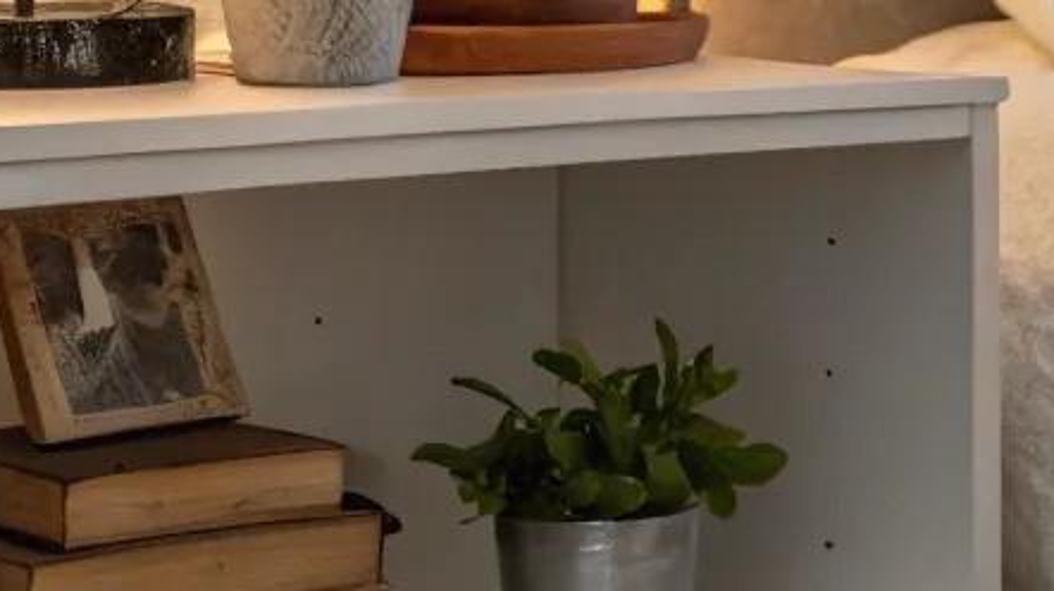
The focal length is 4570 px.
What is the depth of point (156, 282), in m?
1.695
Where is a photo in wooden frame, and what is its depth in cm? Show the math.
Position in the image: (108, 320)
Endpoints: (1, 210), (211, 422)
Size in the image = √((211 - 1)² + (422 - 210)²) = 298 px
Real size ≈ 10.9 cm
Distance = focal length · real size / size in the image = 4570 · 10.9 / 298 = 167.2 cm
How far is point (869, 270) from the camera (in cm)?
186.0
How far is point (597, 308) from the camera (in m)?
2.027
